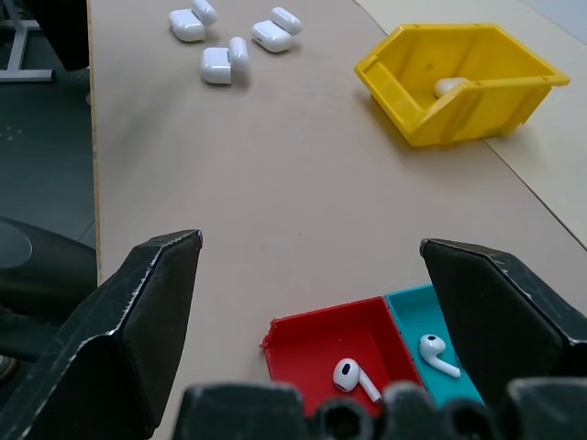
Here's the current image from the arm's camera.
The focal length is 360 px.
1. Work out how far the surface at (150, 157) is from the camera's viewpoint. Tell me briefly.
About 29.9 centimeters from the camera.
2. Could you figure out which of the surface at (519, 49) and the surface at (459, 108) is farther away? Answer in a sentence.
It's the surface at (519, 49).
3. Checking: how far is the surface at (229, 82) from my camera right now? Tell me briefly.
Approximately 37.4 centimeters.
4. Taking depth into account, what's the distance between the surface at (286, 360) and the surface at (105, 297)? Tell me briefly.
Roughly 16.7 centimeters in a straight line.
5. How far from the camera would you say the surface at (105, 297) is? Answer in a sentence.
The camera is 6.3 centimeters from the surface at (105, 297).
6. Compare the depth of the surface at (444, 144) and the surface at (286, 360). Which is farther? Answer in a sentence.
The surface at (444, 144), it's more distant.
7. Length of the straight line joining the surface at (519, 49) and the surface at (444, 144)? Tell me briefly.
Around 13.7 centimeters.
